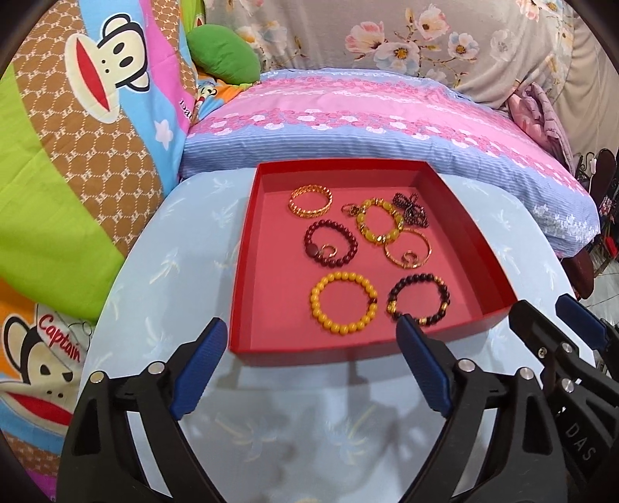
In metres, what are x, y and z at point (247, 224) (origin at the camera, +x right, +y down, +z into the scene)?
(-0.059, -0.026, 0.223)

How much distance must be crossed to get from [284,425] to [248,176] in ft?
1.129

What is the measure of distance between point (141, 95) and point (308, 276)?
1.282 feet

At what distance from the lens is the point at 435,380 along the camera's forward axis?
0.221 ft

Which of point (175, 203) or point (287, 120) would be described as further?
point (287, 120)

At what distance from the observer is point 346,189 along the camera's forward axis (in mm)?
325

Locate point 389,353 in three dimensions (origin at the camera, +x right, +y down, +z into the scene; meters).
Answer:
(0.064, 0.081, 0.170)

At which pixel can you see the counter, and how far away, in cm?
(162, 271), 24.3 cm

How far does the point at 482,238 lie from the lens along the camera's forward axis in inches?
7.83

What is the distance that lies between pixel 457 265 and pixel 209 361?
26.0 cm

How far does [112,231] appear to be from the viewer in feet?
0.781

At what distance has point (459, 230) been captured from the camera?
238 mm

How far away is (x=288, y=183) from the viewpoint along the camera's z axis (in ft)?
1.037

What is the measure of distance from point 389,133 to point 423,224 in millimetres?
225

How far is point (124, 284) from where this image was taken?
0.750 feet

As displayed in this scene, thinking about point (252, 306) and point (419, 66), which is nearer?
point (252, 306)

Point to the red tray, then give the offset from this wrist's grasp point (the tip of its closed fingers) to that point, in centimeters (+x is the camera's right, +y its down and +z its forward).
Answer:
(247,247), offset (-5.7, -3.8, 8.6)

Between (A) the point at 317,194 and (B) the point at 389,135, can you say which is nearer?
(A) the point at 317,194

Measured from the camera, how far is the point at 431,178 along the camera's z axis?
287 millimetres
